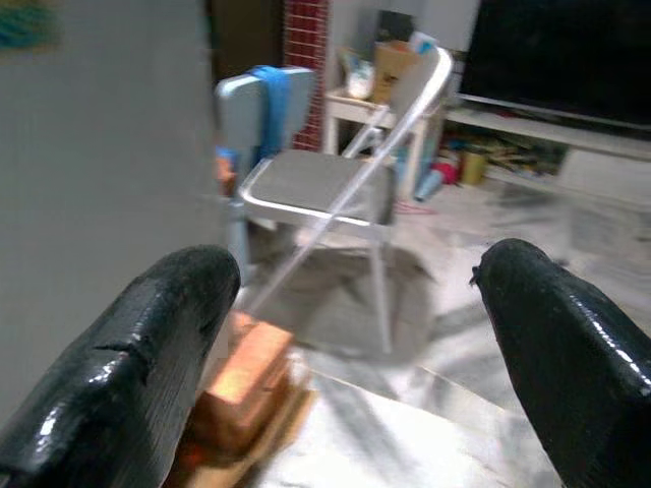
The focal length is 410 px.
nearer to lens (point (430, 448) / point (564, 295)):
point (564, 295)
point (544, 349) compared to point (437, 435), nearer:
point (544, 349)
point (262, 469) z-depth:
83.2 cm
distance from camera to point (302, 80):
115.1 cm
